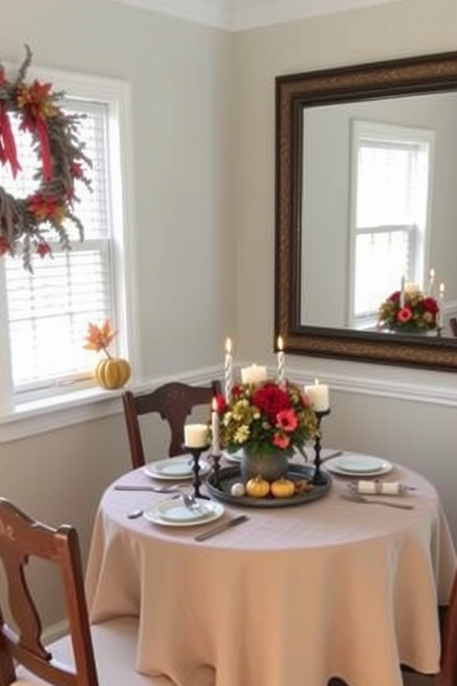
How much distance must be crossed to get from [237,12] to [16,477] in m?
2.26

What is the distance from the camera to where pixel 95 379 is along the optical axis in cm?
324

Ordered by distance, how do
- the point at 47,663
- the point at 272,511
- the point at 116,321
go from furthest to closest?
the point at 116,321 → the point at 272,511 → the point at 47,663

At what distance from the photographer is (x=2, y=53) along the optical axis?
2779 mm

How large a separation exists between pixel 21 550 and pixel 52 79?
1822 mm

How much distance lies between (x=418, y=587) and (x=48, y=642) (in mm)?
1642

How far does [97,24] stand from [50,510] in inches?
73.8

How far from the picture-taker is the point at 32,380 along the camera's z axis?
10.1ft

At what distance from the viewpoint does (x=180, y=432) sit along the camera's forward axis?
3193mm

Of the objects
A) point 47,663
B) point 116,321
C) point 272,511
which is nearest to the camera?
point 47,663

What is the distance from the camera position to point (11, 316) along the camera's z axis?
9.73ft

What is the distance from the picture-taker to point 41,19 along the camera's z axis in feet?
9.53

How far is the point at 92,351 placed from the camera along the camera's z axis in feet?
10.7

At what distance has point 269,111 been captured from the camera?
368cm

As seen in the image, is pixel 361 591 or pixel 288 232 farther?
pixel 288 232

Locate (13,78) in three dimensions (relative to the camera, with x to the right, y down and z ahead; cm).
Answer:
(-73, -90, 277)

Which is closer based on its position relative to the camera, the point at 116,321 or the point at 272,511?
the point at 272,511

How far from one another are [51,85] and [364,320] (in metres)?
1.60

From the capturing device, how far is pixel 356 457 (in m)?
2.78

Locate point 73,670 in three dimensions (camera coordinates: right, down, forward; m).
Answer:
(-0.37, 0.79, 1.90)

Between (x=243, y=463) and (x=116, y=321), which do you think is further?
(x=116, y=321)

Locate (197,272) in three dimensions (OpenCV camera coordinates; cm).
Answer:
(-14, -32, 371)

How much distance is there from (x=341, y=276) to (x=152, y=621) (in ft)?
6.39
